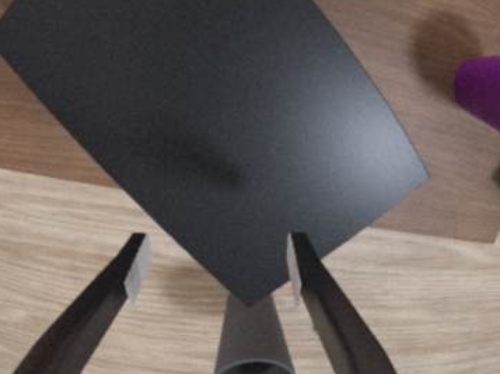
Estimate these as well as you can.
Would a 2.9 inches advance of the TCP along its approach vector fall short of the cup near (252, 343)?
Options: Yes | No
Answer: No
Pixel (35, 3) sits on which side of the fingers, left or right?
Options: left | right
Answer: left
Give me the in-plane correction for aiming the gripper at the box near (209, 93).
Options: left 0.3 inches; up 2.3 inches | left 0.3 inches; down 2.3 inches
Answer: left 0.3 inches; up 2.3 inches
Pixel (196, 31) closer than 6.9 inches to the fingertips?
Options: No | Yes
Answer: Yes
